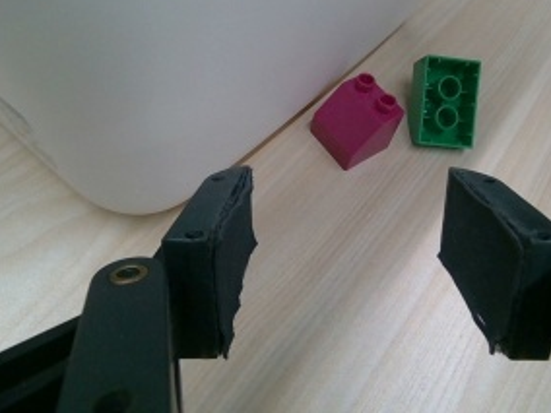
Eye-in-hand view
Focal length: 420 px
- How wide do my fingers need to spread to hold the magenta block at 357,121 (centimeters)?
- 4.2 centimetres
- How wide should I open the fingers to get around the green two-by-two block at 447,101 (centimeters)?
- 3.7 centimetres
- Could you estimate how far the magenta block at 357,121 is from the camera (centimeters)?
- 20.8 centimetres
